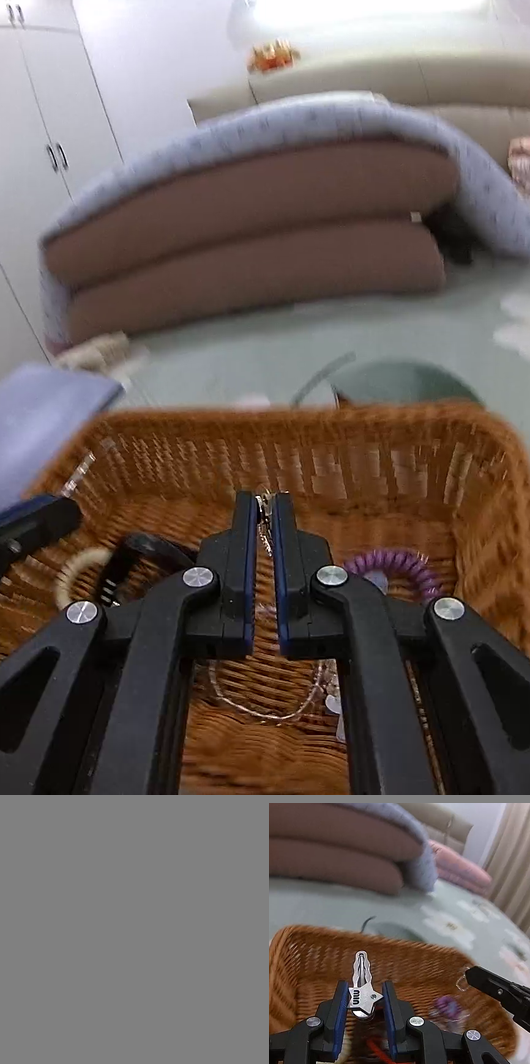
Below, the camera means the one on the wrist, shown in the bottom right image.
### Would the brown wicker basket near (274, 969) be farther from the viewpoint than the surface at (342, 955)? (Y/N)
N

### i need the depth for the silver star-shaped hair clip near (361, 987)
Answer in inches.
4.6 in

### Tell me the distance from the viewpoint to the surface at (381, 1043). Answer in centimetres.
14.0 cm

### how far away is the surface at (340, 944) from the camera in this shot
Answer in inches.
8.2 in

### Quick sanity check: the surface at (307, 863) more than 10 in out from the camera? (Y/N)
Y

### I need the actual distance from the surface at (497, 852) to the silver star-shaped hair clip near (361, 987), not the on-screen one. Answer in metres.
2.355 m

